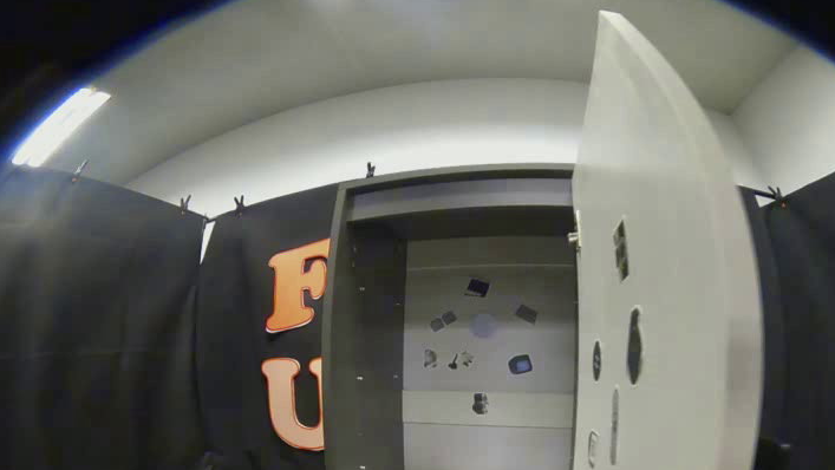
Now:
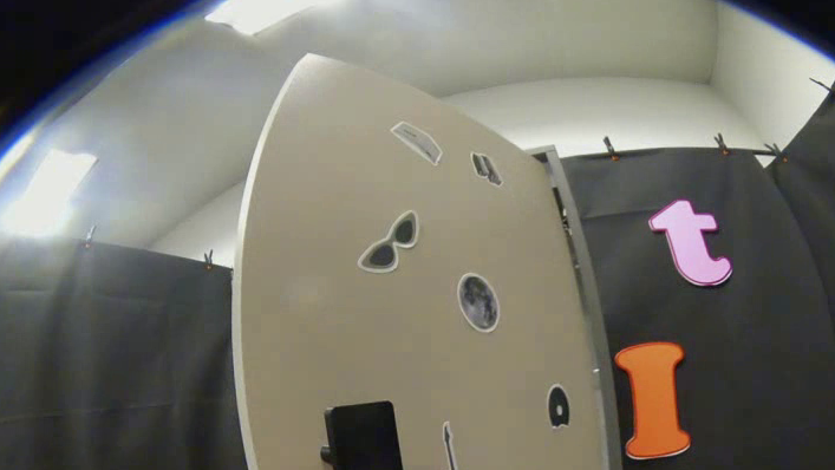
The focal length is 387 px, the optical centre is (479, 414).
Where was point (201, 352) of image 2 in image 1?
[160, 301]
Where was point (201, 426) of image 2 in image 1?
[150, 380]
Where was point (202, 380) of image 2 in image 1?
[157, 331]
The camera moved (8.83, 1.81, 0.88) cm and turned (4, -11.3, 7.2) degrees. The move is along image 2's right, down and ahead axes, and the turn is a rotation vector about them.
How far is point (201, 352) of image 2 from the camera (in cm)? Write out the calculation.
Same point in image 1: (160, 301)
Lens distortion: too large to triangulate
Estimated depth: about 104.8 cm
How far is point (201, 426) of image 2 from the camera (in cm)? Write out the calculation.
Same point in image 1: (150, 380)
Lens distortion: too large to triangulate
Estimated depth: about 100.6 cm
